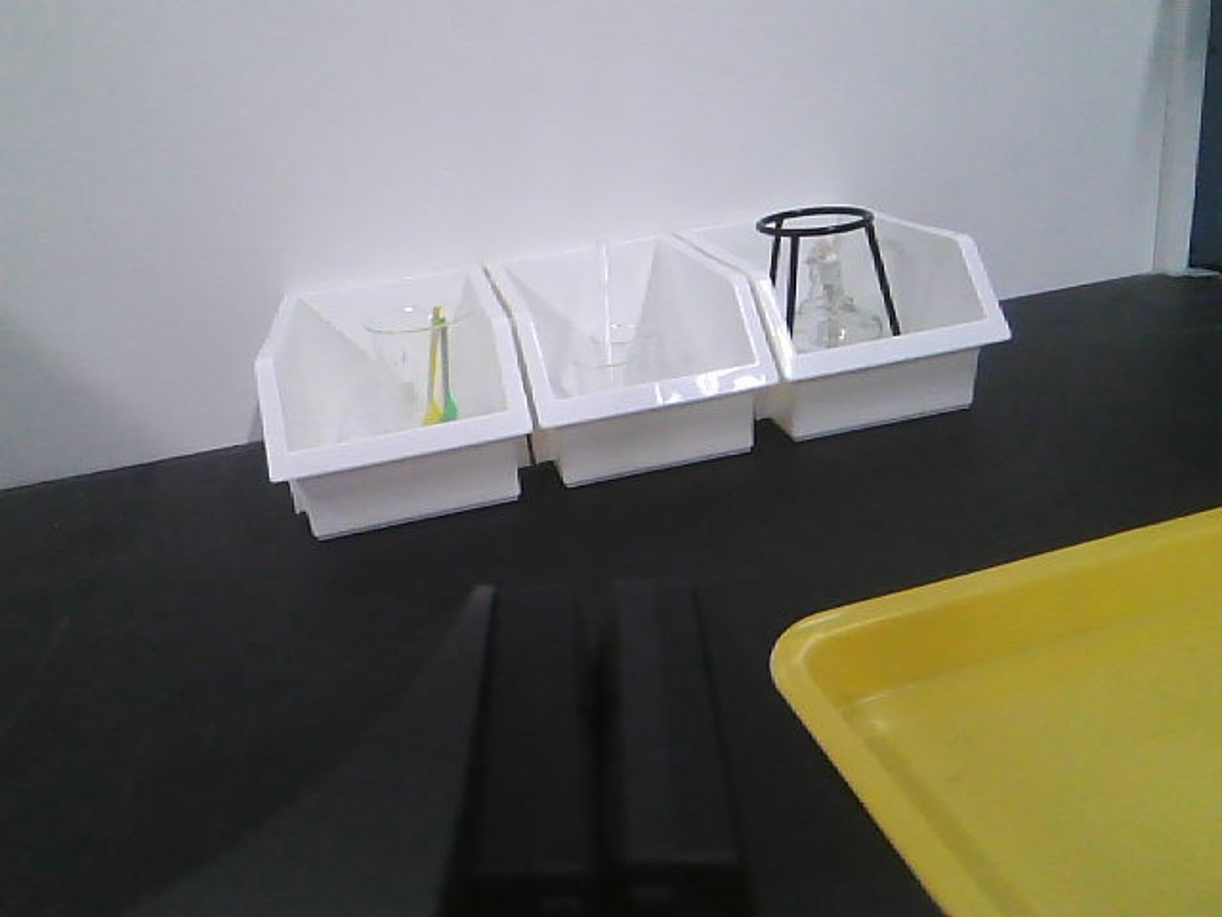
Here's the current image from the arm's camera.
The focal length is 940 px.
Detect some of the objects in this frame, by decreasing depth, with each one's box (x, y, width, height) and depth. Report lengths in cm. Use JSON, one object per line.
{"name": "white plastic bin", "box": [489, 237, 288, 248], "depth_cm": 77.3}
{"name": "clear glass beaker", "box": [363, 304, 107, 122], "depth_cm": 73.4}
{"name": "black metal ring stand", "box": [756, 206, 145, 130], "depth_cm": 72.2}
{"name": "clear glass flask", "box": [792, 237, 90, 115], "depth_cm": 70.1}
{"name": "yellow spatula", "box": [422, 306, 23, 120], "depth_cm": 68.3}
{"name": "white plastic bin", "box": [680, 214, 330, 225], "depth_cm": 65.7}
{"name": "white plastic bin", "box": [256, 269, 275, 270], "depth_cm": 55.0}
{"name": "yellow plastic tray", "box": [771, 510, 451, 407], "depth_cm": 36.7}

